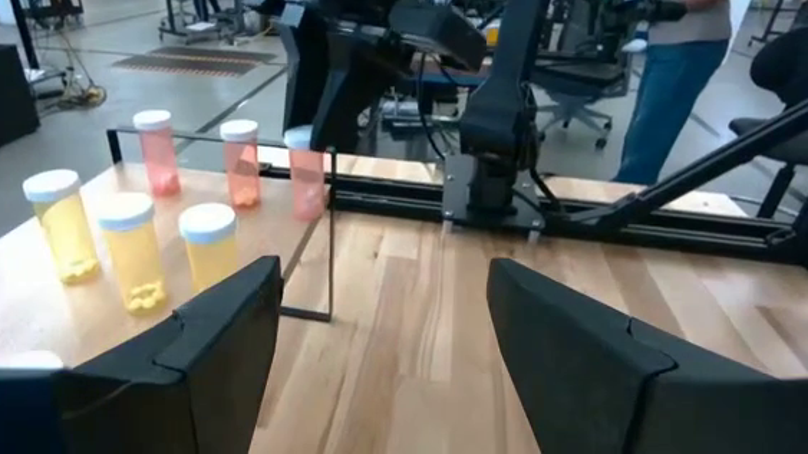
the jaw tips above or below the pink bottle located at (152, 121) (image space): below
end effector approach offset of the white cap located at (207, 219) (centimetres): 11
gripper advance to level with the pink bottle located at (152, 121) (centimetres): 24
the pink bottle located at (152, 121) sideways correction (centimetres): 16 to the left
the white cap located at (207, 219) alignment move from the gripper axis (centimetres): 8 to the left and 3 down
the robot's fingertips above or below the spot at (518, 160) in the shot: below
